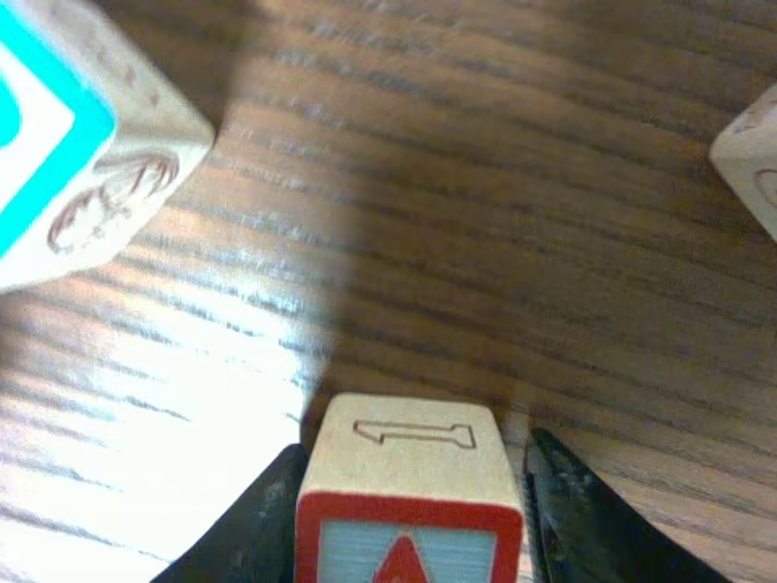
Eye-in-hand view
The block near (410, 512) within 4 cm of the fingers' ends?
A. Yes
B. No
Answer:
A
